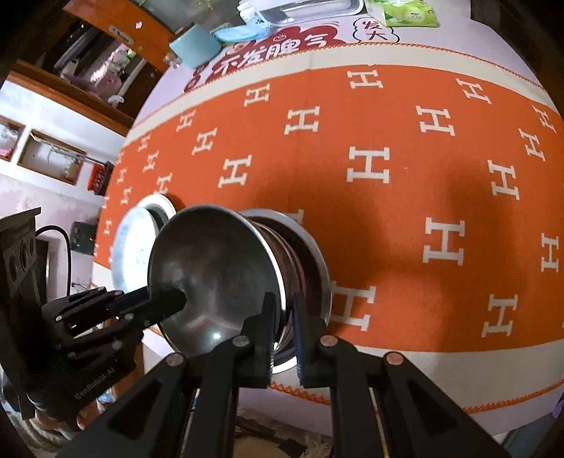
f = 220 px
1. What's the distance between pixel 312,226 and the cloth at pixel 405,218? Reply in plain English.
The actual distance between pixel 312,226 and the cloth at pixel 405,218 is close to 9.6 cm.
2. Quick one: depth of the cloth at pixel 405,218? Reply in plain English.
The cloth at pixel 405,218 has a depth from the camera of 18.3 cm.
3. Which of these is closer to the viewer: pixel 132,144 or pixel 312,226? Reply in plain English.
Of pixel 132,144 and pixel 312,226, the lower depth value goes to pixel 312,226.
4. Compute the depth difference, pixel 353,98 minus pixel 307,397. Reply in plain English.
The depth of pixel 353,98 exceeds that of pixel 307,397 by 3.7 cm.
